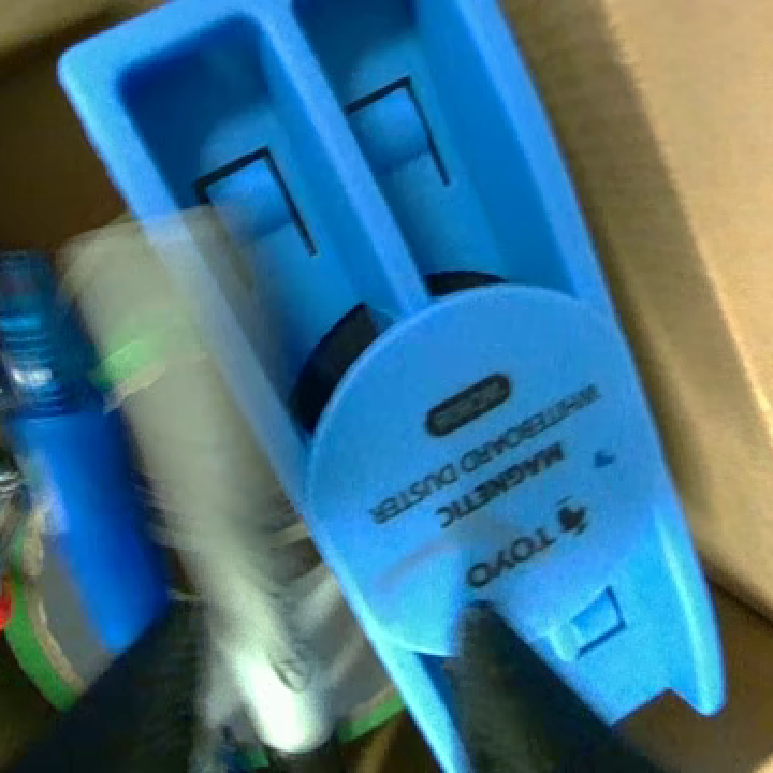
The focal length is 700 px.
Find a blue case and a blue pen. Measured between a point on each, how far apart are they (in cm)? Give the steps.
Blue case: pixel (333, 117), depth: about 8.4 cm
Blue pen: pixel (67, 436), depth: about 8.2 cm
Offset in the image plane: about 5.0 cm
Depth offset = 8.4 - 8.2 = 0.2 cm
Straight-line distance = sqrt(offset in the image plane^2 + depth offset^2) = sqrt(5.0^2 + 0.2^2) = 5.0 cm
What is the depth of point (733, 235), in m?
0.106
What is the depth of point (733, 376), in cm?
11.1
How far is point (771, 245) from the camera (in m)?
0.114
